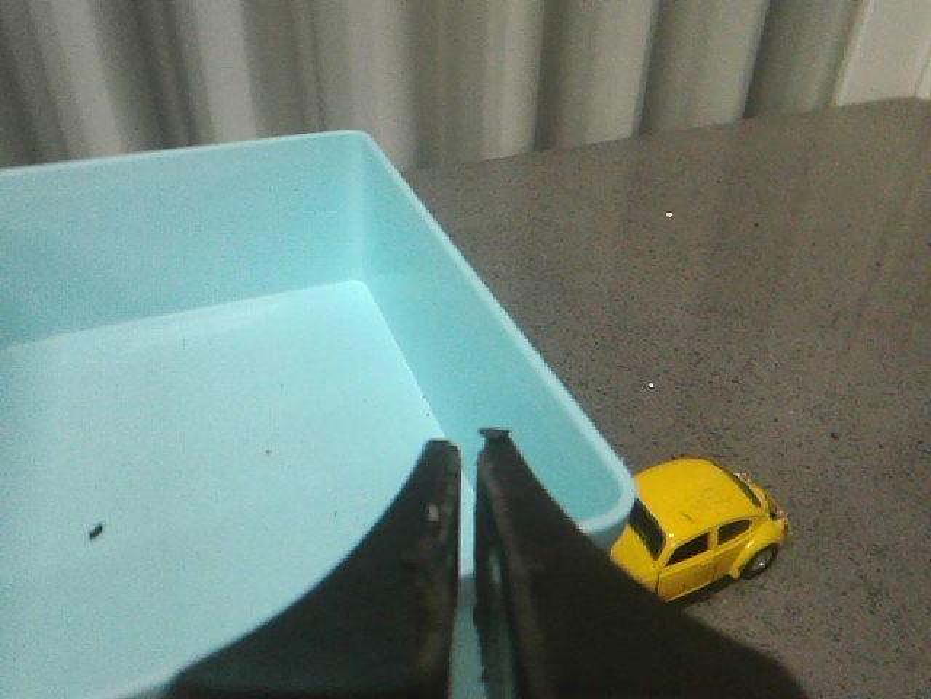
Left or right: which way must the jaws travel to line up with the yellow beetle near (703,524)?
My answer: right.
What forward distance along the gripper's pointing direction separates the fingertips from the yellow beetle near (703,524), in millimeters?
About 131 mm along the axis.
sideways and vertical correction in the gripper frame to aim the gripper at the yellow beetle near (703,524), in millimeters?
Move the gripper 92 mm right and 97 mm down.
